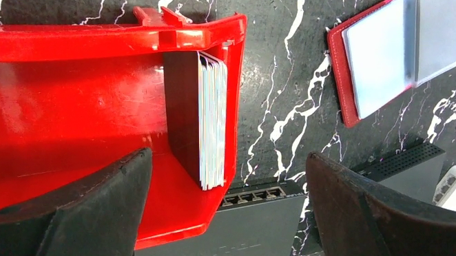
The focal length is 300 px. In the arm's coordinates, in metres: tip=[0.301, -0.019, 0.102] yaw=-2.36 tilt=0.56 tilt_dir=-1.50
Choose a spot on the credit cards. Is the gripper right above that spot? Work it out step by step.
Credit cards: at (212, 118)
Spot straight below the gripper: (208, 127)
Offset right in the image ≈ 0.003 m
Offset up in the image ≈ 0.006 m
Image right, in the arm's axes = (cos(yaw), sin(yaw)) = (cos(-2.36), sin(-2.36)) = (-0.710, -0.704)
Image up, in the arm's axes = (-sin(yaw), cos(yaw)) = (0.704, -0.710)
Move = offset right · image right + offset up · image up = 0.003 · (-0.710, -0.704) + 0.006 · (0.704, -0.710) = (0.002, -0.006) m
Target = tip + move = (0.301, -0.019) + (0.002, -0.006) = (0.303, -0.025) m
Length of the move = √(0.002² + (-0.006)²) = 0.006 m
Lined up (within 0.02 m)? 0.006 < 0.02, so yes
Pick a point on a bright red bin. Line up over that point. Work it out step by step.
Bright red bin: at (49, 116)
Spot straight below the gripper: (208, 127)
Offset right in the image ≈ -0.090 m
Offset up in the image ≈ -0.002 m
Image right, in the arm's axes = (cos(yaw), sin(yaw)) = (cos(-2.36), sin(-2.36)) = (-0.710, -0.704)
Image up, in the arm's axes = (-sin(yaw), cos(yaw)) = (0.704, -0.710)
Move = offset right · image right + offset up · image up = -0.090 · (-0.710, -0.704) + (-0.002) · (0.704, -0.710) = (0.062, 0.065) m
Target = tip + move = (0.301, -0.019) + (0.062, 0.065) = (0.363, 0.046) m
Length of the move = √(0.062² + 0.065²) = 0.090 m
Lined up to begin with (within 0.02 m)? 0.090 ≥ 0.02, so no
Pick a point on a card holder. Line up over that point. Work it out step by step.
Card holder: at (400, 40)
Spot straight below the gripper: (208, 127)
Offset right in the image ≈ 0.194 m
Offset up in the image ≈ 0.028 m
Image right, in the arm's axes = (cos(yaw), sin(yaw)) = (cos(-2.36), sin(-2.36)) = (-0.710, -0.704)
Image up, in the arm's axes = (-sin(yaw), cos(yaw)) = (0.704, -0.710)
Move = offset right · image right + offset up · image up = 0.194 · (-0.710, -0.704) + 0.028 · (0.704, -0.710) = (-0.118, -0.156) m
Target = tip + move = (0.301, -0.019) + (-0.118, -0.156) = (0.183, -0.175) m
Length of the move = √((-0.118)² + (-0.156)²) = 0.196 m
Lined up to begin with (within 0.02 m)? 0.196 ≥ 0.02, so no
